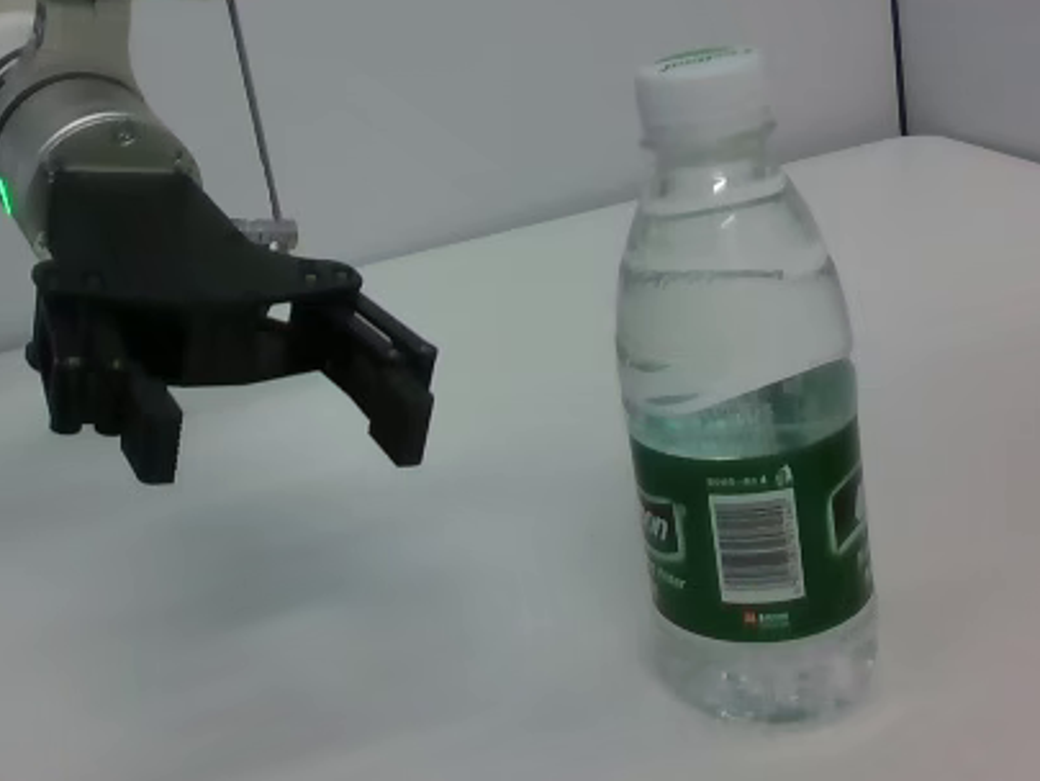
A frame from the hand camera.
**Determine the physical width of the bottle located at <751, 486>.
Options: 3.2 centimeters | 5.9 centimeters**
5.9 centimeters

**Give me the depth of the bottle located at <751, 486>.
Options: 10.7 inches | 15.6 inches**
15.6 inches

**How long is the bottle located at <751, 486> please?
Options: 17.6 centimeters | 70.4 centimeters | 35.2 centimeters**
17.6 centimeters

